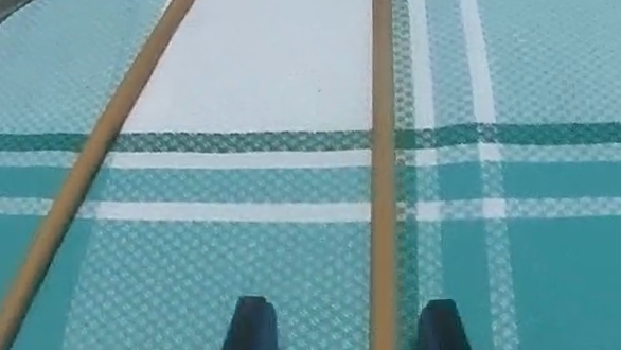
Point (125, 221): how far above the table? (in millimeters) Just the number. 0
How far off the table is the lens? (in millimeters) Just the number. 135
